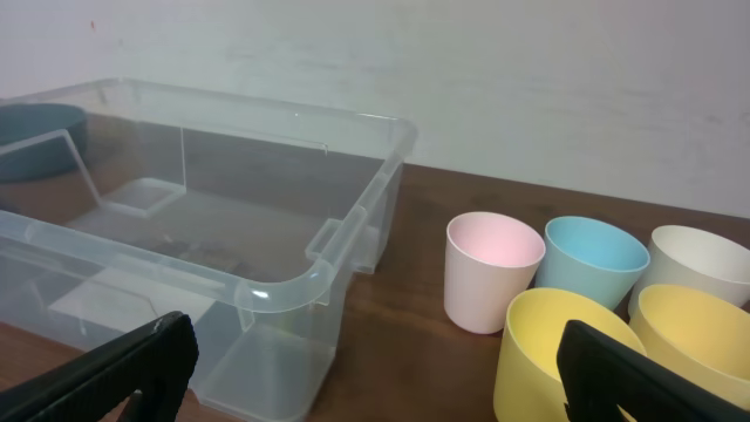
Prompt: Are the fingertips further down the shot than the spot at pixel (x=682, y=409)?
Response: No

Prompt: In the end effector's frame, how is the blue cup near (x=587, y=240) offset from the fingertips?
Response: 7.5in right / 3.7in down / 8.8in forward

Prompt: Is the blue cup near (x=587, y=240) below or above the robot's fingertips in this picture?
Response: Above

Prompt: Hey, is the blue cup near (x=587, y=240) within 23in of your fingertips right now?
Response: Yes

